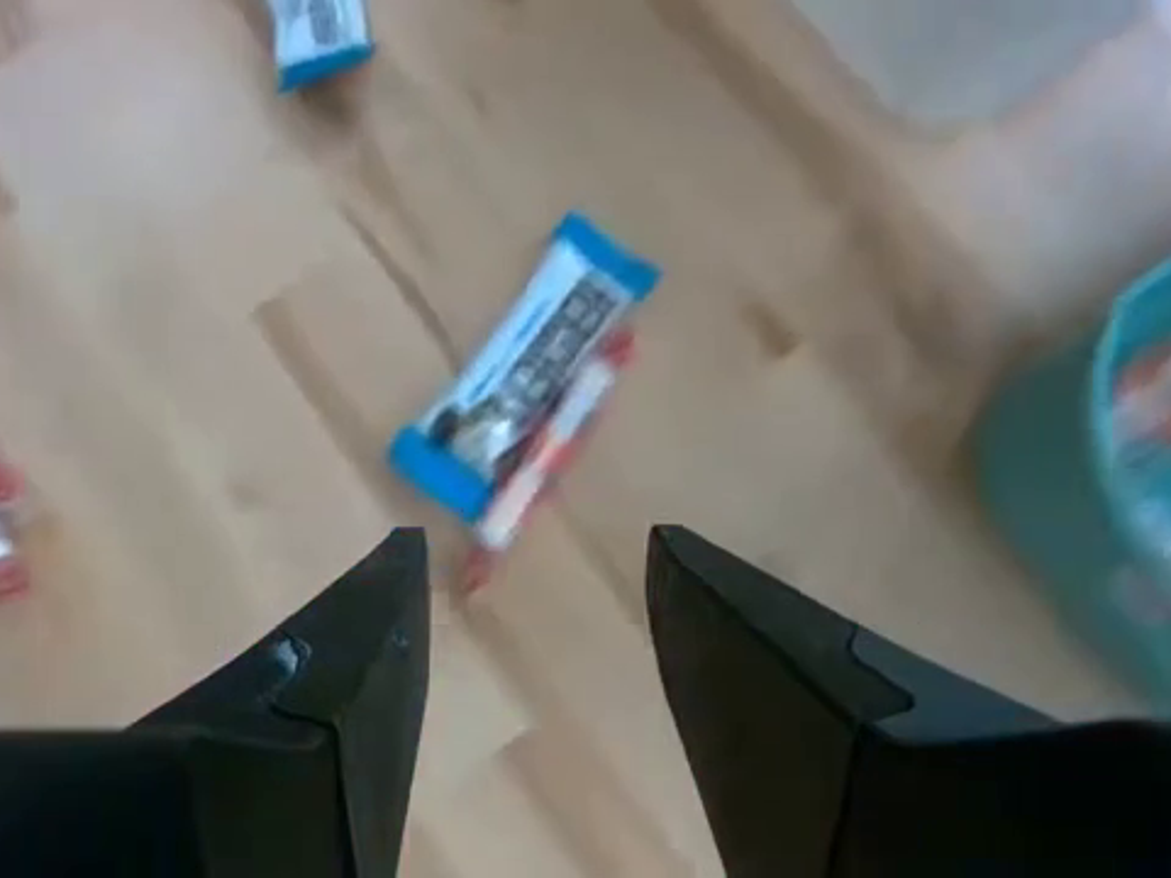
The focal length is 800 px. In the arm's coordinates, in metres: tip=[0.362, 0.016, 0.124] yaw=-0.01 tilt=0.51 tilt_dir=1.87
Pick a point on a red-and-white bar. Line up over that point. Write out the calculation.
Red-and-white bar: at (562, 452)
Going straight down, the gripper lands at: (592, 549)
Gap right in the picture: about -0.008 m
Gap up in the picture: about 0.029 m
Picture right, in the arm's axes = (cos(yaw), sin(yaw)) = (cos(-0.01), sin(-0.01)) = (1.000, -0.010)
Picture up, in the arm's axes = (-sin(yaw), cos(yaw)) = (0.010, 1.000)
Move = gap right * picture right + gap up * picture up = -0.008 * (1.000, -0.010) + 0.029 * (0.010, 1.000) = (-0.008, 0.029) m
Target = tip + move = (0.362, 0.016) + (-0.008, 0.029) = (0.354, 0.045) m
Distance to move = sqrt((-0.008)^2 + 0.029^2) = 0.030 m
Already lined up (within 0.02 m)? 0.030 >= 0.02, so no
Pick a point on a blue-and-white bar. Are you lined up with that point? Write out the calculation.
Blue-and-white bar: at (525, 367)
Going straight down, the gripper lands at: (592, 549)
Gap right in the picture: about -0.019 m
Gap up in the picture: about 0.053 m
Picture right, in the arm's axes = (cos(yaw), sin(yaw)) = (cos(-0.01), sin(-0.01)) = (1.000, -0.010)
Picture up, in the arm's axes = (-sin(yaw), cos(yaw)) = (0.010, 1.000)
Move = gap right * picture right + gap up * picture up = -0.019 * (1.000, -0.010) + 0.053 * (0.010, 1.000) = (-0.018, 0.053) m
Target = tip + move = (0.362, 0.016) + (-0.018, 0.053) = (0.344, 0.069) m
Distance to move = sqrt((-0.018)^2 + 0.053^2) = 0.056 m
Lined up (within 0.02 m)? 0.056 >= 0.02, so no
